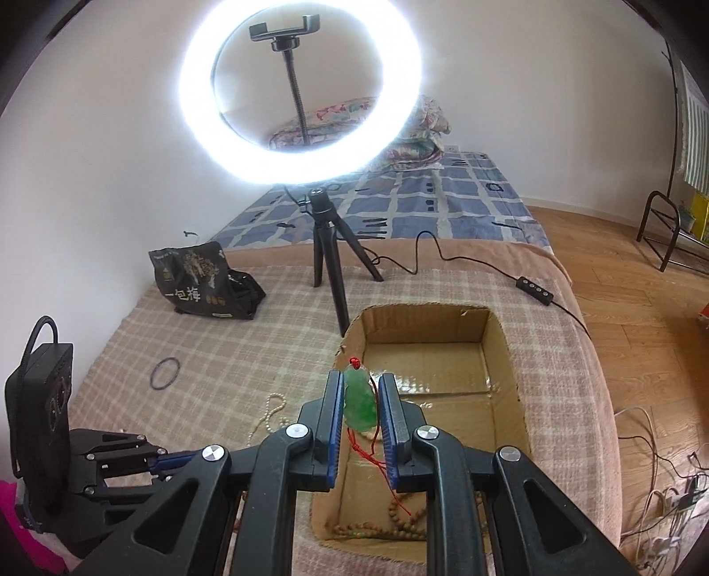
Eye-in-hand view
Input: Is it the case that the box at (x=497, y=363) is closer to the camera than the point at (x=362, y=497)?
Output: No
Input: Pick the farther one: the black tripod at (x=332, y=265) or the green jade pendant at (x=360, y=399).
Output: The black tripod
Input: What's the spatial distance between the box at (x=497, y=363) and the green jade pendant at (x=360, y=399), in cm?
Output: 21.2 centimetres
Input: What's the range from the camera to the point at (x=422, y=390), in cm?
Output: 29.4 centimetres
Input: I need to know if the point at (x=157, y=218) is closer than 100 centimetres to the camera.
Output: Yes
